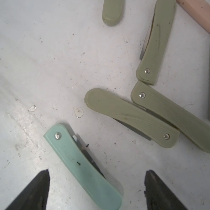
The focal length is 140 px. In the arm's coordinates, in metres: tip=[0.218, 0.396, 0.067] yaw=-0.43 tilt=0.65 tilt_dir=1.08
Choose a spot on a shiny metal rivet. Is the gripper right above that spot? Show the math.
Shiny metal rivet: pixel (57, 135)
Spot straight below the gripper: (95, 159)
Offset right in the image ≈ -0.038 m
Offset up in the image ≈ 0.023 m
Image right, in the arm's axes = (cos(yaw), sin(yaw)) = (cos(-0.43), sin(-0.43)) = (0.909, -0.417)
Image up, in the arm's axes = (-sin(yaw), cos(yaw)) = (0.417, 0.909)
Move = offset right × image right + offset up × image up = -0.038 × (0.909, -0.417) + 0.023 × (0.417, 0.909) = (-0.025, 0.037) m
New position = tip + move = (0.218, 0.396) + (-0.025, 0.037) = (0.193, 0.433) m
Distance to move = √((-0.025)² + 0.037²) = 0.045 m
Lined up (within 0.02 m)? 0.045 ≥ 0.02, so no
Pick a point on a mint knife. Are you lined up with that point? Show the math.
Mint knife: pixel (82, 168)
Spot straight below the gripper: (95, 159)
Offset right in the image ≈ -0.012 m
Offset up in the image ≈ -0.007 m
Image right, in the arm's axes = (cos(yaw), sin(yaw)) = (cos(-0.43), sin(-0.43)) = (0.909, -0.417)
Image up, in the arm's axes = (-sin(yaw), cos(yaw)) = (0.417, 0.909)
Move = offset right × image right + offset up × image up = -0.012 × (0.909, -0.417) + (-0.007) × (0.417, 0.909) = (-0.014, -0.001) m
New position = tip + move = (0.218, 0.396) + (-0.014, -0.001) = (0.204, 0.395) m
Distance to move = √((-0.014)² + (-0.001)²) = 0.014 m
Lined up (within 0.02 m)? 0.014 < 0.02, so yes
